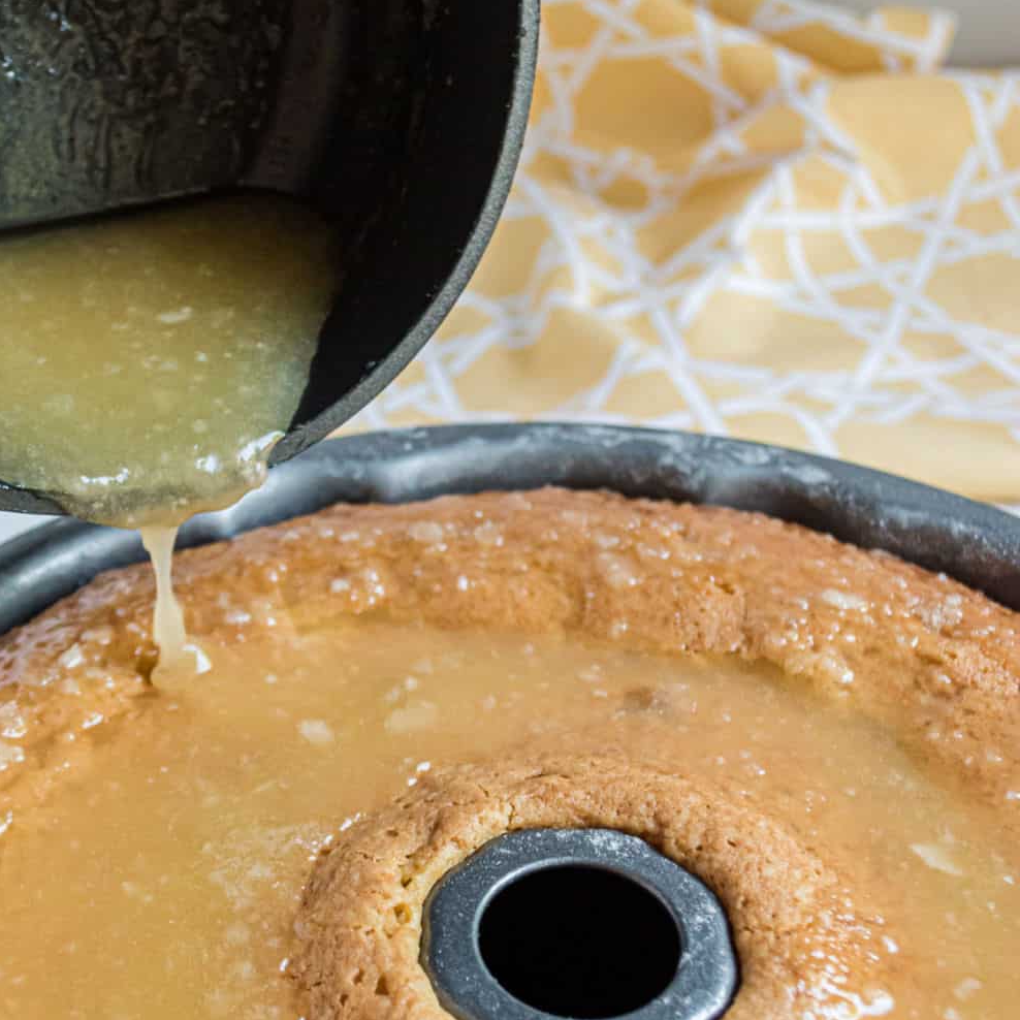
Query: How far does the center hole of cake lie from the point of view of this shot? Tell me briefly.
Result: Roughly 41.8 cm.
Query: Which has the larger distance to the camera, the drip of glaze or the spot at <884, 1012>? Tell me briefly.
Result: That's the drip of glaze.
Query: Camera-to-spot at <263, 851> range? Tell me briefly.
Result: Roughly 40.3 cm.
Query: In the actual world, the drip of glaze located at <169, 612> is how far from the center hole of cake located at <578, 941>? Tell me briefly.
Result: I get 9.3 cm.
Query: Tell me the distance between the spot at <884, 1012> and the spot at <50, 51>. Tell me briefly.
Result: Looks like 21.6 cm.
